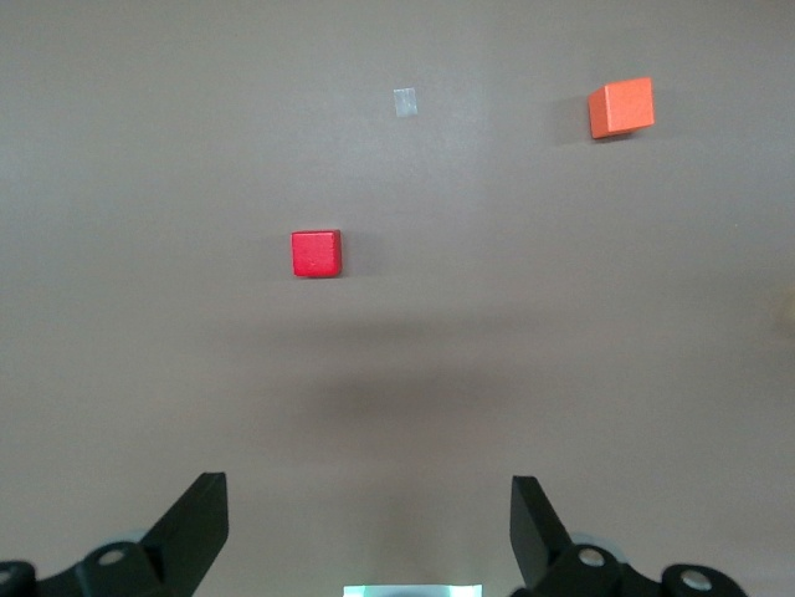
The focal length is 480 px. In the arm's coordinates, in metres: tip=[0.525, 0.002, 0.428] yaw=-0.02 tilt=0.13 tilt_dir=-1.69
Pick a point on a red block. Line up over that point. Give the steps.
Red block: at (316, 248)
Going straight down, the gripper lands at: (396, 278)
Gap right in the image ≈ -0.088 m
Gap up in the image ≈ 0.043 m
Image right, in the arm's axes = (cos(yaw), sin(yaw)) = (cos(-0.02), sin(-0.02)) = (1.000, -0.020)
Image up, in the arm's axes = (-sin(yaw), cos(yaw)) = (0.020, 1.000)
Move = gap right × image right + gap up × image up = -0.088 × (1.000, -0.020) + 0.043 × (0.020, 1.000) = (-0.087, 0.045) m
Goal = tip + move = (0.525, 0.002) + (-0.087, 0.045) = (0.438, 0.047) m
Distance to move = √((-0.087)² + 0.045²) = 0.098 m
Lined up already (within 0.02 m)? 0.098 ≥ 0.02, so no
